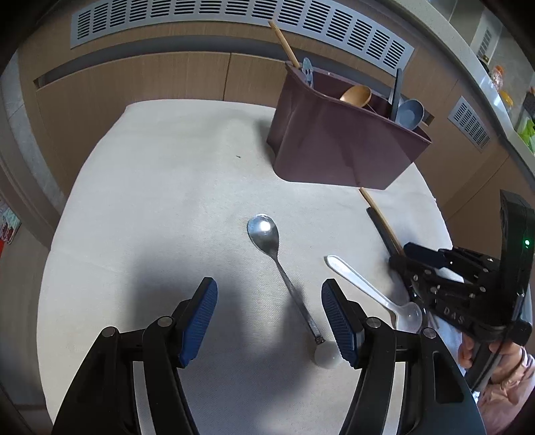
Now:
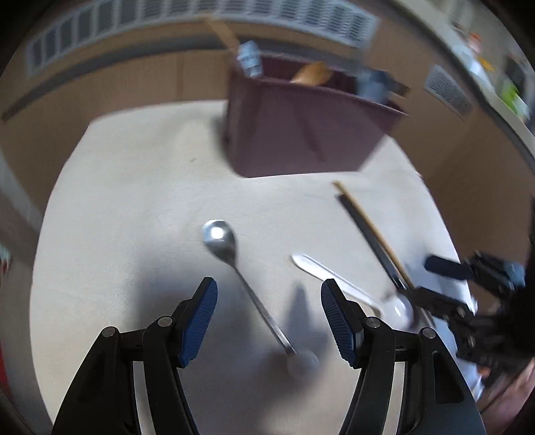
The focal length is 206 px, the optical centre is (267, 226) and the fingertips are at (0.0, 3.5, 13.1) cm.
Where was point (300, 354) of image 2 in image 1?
[327, 343]
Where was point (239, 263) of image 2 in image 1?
[280, 256]
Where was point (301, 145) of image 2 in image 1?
[339, 159]
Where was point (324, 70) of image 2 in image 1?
[367, 93]
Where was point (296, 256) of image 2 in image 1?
[329, 257]
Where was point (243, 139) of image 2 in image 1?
[291, 146]
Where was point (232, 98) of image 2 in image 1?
[283, 106]
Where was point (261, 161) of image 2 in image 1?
[305, 168]
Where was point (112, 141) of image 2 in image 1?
[155, 126]
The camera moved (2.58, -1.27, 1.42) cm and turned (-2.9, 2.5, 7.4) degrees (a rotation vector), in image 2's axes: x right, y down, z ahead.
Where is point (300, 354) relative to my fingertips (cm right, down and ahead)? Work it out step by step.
Match in image 1: (327, 343)
Lens distortion: noticeable, but triangulation still works here
Corrected for the turn = (327, 343) rotated by (2.9, -2.5, -7.4) degrees = (329, 321)
Disparity in y = 321 - 354 = -33 px
Pixels from centre = 321 - 226 = 95 px
Depth = (focal length · move down - pixels from centre · move ahead) / disparity = (206 · (-1.27) - 95 · 1.42) / (-33) = (-261.62 - 134.9) / (-33) = -396.52 / (-33) = 12.0 cm
Right of the camera ≈ 2.2 cm
Down from the camera ≈ 8.8 cm
From the fingertips = (right, down, depth) - fingertips = (2.2, 8.8, 12.0) - (0.0, 3.5, 13.1) = (2.2, 5.3, -1.1) cm
Would closing now pinch that exact spot? no
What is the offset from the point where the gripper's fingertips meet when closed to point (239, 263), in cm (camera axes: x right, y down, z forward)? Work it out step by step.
Match in image 1: (280, 256)
Lens distortion: small
Corrected for the turn = (280, 256) rotated by (2.9, -2.5, -7.4) degrees = (274, 244)
Disparity in x = 274 - 239 = 35 px
Pixels from centre = 274 - 267 = 7 px
Depth = (focal length · move right - pixels from centre · move ahead) / disparity = (206 · 2.58 - 7 · 1.42) / 35 = (531.48 - 9.94) / 35 = 521.54 / 35 = 14.9 cm
Right of the camera = (x - centre x) · depth / focal length = (239 - 267) · 14.9 / 206 = -2.0 cm
Down from the camera = (y - centre y) · depth / focal length = (263 - 226) · 14.9 / 206 = 2.7 cm
From the fingertips = (right, down, depth) - fingertips = (-2.0, 2.7, 14.9) - (0.0, 3.5, 13.1) = (-2.0, -0.8, 1.8) cm
Would closing now pinch that exact spot? no
